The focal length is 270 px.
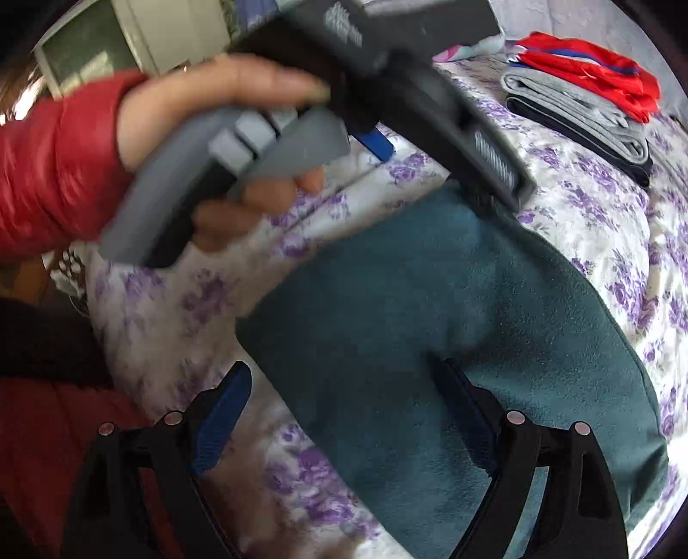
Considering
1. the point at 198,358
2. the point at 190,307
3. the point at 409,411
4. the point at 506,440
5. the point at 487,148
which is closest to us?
the point at 506,440

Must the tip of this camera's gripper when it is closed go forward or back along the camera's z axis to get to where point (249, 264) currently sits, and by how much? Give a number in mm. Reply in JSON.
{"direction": "forward", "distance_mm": 43}

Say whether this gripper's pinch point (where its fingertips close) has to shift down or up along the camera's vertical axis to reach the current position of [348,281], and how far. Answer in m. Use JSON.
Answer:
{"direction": "up", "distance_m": 0.042}

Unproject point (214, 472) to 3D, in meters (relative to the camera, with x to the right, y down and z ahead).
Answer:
(-0.068, 0.093, 0.101)

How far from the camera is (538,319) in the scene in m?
0.106

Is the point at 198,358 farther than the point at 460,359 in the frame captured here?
Yes

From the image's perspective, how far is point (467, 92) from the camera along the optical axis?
26.7 cm

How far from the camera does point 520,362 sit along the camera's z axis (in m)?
0.099

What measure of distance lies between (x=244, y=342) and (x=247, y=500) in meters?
0.084

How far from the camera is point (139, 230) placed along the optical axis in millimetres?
77

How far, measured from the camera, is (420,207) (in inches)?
5.78

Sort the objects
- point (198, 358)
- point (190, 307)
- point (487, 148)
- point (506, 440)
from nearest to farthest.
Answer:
point (506, 440), point (487, 148), point (198, 358), point (190, 307)

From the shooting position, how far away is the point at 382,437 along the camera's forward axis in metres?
0.098

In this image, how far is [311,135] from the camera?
0.320 feet

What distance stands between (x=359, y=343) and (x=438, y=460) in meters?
0.065

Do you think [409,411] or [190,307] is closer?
[409,411]

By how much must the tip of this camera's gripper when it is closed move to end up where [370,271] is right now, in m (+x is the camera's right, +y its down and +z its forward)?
(0.012, -0.047, 0.002)

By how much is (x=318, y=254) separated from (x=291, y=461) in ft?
0.349

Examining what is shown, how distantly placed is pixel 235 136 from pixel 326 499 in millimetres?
154

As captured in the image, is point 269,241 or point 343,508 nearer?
point 343,508

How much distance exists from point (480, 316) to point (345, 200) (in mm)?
121

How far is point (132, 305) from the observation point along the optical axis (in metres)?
0.167

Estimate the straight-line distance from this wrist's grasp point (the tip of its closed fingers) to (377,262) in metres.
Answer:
0.054

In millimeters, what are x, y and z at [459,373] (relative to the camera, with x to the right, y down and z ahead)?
(45, 32, 95)

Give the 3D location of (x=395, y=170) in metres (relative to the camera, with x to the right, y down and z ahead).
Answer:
(0.042, -0.100, 0.198)

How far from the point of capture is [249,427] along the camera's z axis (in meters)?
0.111

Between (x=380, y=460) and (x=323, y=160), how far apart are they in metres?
0.135
